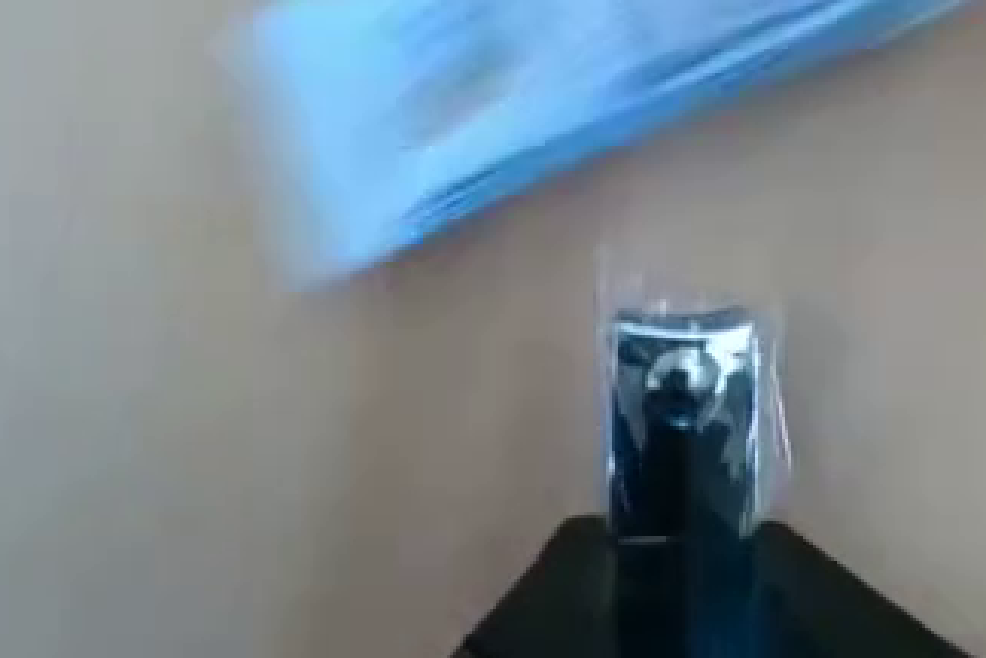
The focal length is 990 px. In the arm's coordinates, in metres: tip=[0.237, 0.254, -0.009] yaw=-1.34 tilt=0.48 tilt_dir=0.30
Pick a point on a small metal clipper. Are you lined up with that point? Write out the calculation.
Small metal clipper: pixel (683, 434)
Going straight down, the gripper lands at: (685, 564)
Error right in the image ≈ -0.001 m
Error up in the image ≈ 0.013 m
Image right, in the arm's axes = (cos(yaw), sin(yaw)) = (cos(-1.34), sin(-1.34)) = (0.229, -0.973)
Image up, in the arm's axes = (-sin(yaw), cos(yaw)) = (0.973, 0.229)
Move = error right * image right + error up * image up = -0.001 * (0.229, -0.973) + 0.013 * (0.973, 0.229) = (0.012, 0.004) m
New position = tip + move = (0.237, 0.254) + (0.012, 0.004) = (0.249, 0.258) m
Length of the move = sqrt(0.012^2 + 0.004^2) = 0.013 m
Lined up (within 0.02 m)? 0.013 < 0.02, so yes
